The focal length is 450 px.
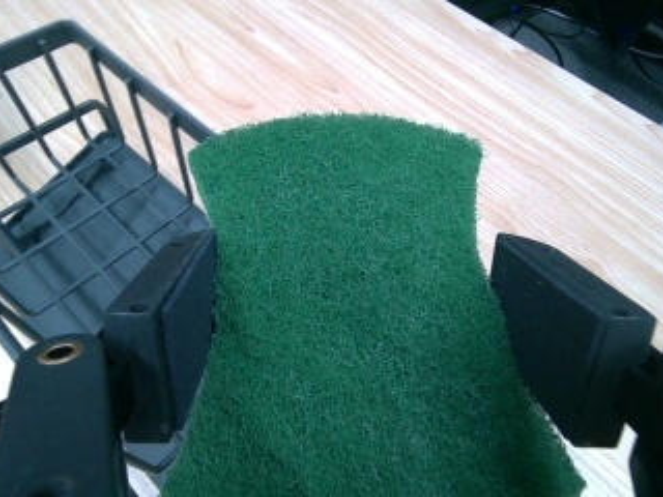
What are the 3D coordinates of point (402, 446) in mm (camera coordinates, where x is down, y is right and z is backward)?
(35, 13, -80)

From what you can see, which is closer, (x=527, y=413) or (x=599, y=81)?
(x=527, y=413)

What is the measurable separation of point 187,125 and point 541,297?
13.7 cm

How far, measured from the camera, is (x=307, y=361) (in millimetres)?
86

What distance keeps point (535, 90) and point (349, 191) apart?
12.80 inches

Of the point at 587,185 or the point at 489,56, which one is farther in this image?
the point at 489,56

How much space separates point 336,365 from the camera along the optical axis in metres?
0.085

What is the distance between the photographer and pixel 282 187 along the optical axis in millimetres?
101

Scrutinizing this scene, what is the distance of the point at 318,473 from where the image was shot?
7.9 centimetres

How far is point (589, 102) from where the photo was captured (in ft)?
1.183

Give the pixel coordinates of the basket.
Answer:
(34,208)

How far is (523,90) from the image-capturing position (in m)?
0.360

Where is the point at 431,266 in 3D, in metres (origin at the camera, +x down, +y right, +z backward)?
(0.004, 0.021, -0.094)

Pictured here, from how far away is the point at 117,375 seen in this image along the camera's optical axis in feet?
0.207

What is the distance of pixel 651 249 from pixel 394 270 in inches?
10.60

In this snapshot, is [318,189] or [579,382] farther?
[318,189]

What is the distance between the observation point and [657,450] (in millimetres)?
62

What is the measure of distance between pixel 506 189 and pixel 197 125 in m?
0.214
